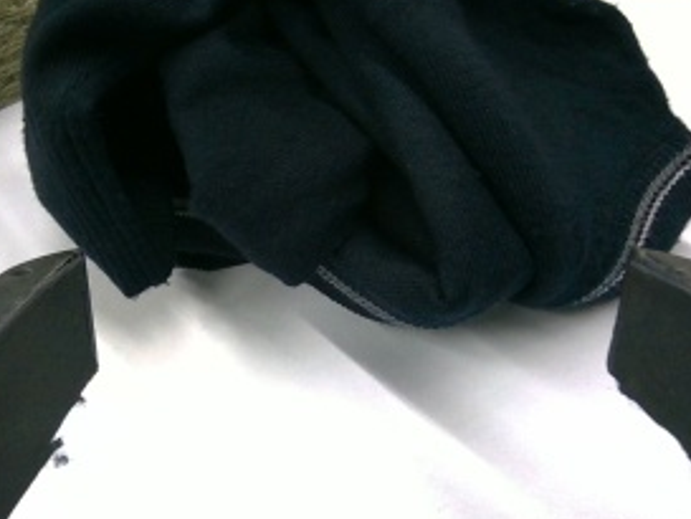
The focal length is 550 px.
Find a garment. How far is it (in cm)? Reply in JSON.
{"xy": [360, 92], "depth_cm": 17.7}
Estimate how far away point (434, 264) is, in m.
0.163
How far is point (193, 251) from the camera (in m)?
0.231
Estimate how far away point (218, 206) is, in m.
0.171
